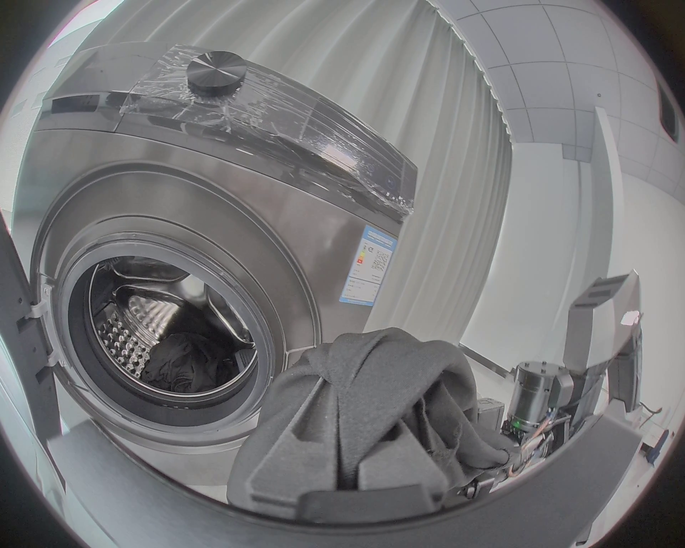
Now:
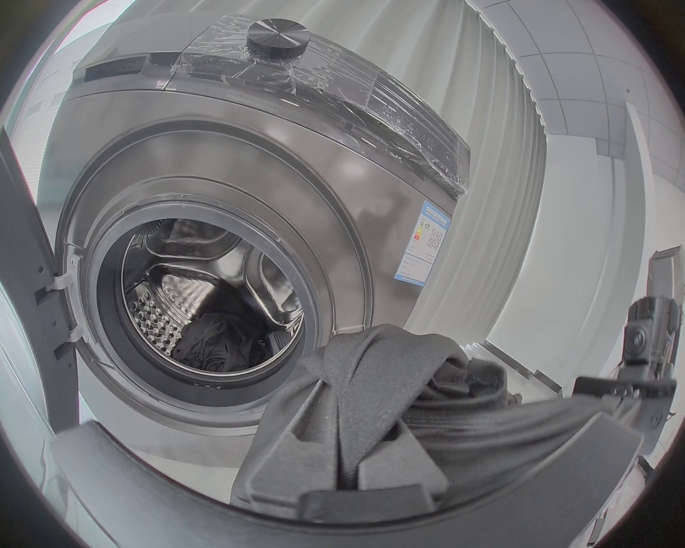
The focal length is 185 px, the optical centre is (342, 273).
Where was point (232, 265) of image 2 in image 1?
[195, 286]
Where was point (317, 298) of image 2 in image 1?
[264, 324]
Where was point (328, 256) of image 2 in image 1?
[271, 285]
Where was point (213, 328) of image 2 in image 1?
[180, 349]
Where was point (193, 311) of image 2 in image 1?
[160, 332]
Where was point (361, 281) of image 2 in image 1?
[306, 305]
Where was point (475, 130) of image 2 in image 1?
[438, 142]
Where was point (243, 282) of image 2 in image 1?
[206, 302]
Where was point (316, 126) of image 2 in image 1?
[251, 163]
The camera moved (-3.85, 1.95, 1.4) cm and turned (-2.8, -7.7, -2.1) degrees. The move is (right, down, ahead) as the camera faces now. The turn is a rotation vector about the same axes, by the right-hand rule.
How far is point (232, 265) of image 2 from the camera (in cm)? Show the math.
Same point in image 1: (195, 286)
Lens distortion: too large to triangulate
Depth: about 41.6 cm
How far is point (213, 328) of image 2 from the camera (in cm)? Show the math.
Same point in image 1: (180, 349)
Lens distortion: too large to triangulate
Depth: about 37.6 cm
